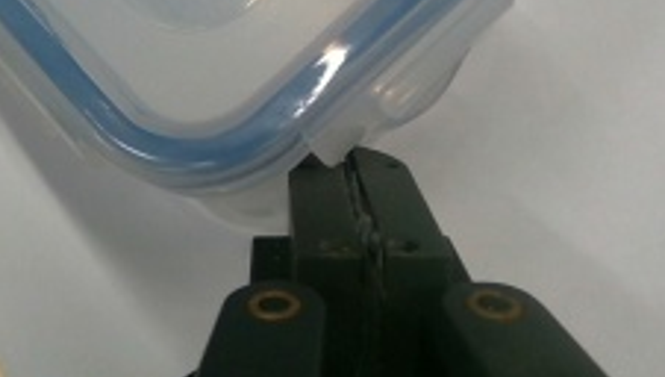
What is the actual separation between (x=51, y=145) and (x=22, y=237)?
0.074 feet

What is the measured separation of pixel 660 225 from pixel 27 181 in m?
0.14

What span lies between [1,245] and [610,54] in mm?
141

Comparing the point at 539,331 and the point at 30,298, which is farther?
the point at 30,298

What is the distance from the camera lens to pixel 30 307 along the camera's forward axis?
0.14m

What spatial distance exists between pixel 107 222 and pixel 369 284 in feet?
0.27

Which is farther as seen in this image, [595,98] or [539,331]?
[595,98]

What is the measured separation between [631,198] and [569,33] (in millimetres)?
38

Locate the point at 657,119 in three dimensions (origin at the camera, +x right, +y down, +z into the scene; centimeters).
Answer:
(6.5, -1.4, 13.3)

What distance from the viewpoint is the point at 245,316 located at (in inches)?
2.81

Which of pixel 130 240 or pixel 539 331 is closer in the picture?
pixel 539 331

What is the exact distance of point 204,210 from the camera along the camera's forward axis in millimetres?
141

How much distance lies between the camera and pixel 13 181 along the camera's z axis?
146 millimetres

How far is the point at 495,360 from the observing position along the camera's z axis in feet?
0.21

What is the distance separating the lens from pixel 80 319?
135 millimetres

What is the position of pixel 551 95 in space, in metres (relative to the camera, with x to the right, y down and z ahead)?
(0.046, -0.019, 0.137)

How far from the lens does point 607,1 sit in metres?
0.14

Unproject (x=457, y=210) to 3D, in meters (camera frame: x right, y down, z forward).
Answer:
(0.025, 0.004, 0.132)

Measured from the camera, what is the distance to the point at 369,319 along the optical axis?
81 millimetres

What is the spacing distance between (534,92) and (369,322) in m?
0.08

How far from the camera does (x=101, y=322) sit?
0.14 m
